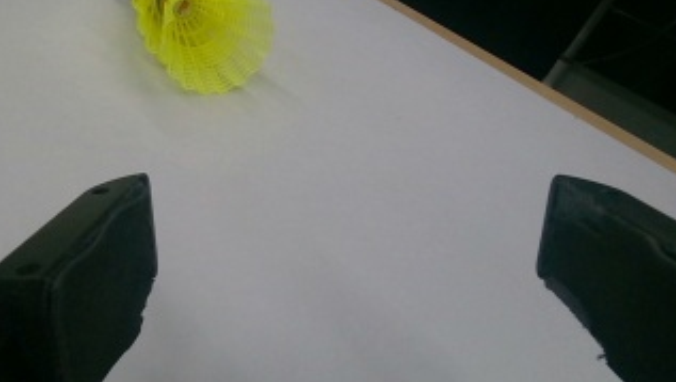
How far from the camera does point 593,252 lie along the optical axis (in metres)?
0.084

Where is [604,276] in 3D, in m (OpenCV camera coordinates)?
(0.045, 0.014, 0.082)

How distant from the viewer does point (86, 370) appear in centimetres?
6.6

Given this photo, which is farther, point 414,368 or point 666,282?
point 414,368

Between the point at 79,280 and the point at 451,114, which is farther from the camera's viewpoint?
the point at 451,114

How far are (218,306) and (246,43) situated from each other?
0.158m

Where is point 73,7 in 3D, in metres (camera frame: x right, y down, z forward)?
(-0.167, -0.116, 0.274)

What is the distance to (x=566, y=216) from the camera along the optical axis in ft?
0.297

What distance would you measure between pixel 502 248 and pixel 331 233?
93mm

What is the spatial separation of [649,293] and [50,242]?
0.089 m

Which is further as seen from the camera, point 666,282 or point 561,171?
point 561,171

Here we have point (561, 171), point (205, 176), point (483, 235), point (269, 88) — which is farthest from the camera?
point (561, 171)

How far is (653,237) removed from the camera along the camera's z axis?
0.242 feet

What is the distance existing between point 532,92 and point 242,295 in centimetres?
35.2

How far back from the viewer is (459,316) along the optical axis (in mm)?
199

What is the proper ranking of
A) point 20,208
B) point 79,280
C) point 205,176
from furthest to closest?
point 205,176
point 20,208
point 79,280

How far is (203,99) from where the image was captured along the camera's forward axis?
0.250 meters

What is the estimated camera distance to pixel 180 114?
23.5cm

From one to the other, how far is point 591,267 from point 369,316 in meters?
0.110

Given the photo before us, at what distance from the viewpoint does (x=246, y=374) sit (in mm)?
151

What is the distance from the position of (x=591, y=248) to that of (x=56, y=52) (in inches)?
10.33

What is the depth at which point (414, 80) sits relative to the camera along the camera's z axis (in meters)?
0.360

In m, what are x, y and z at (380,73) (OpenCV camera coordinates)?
(0.032, -0.088, 0.347)
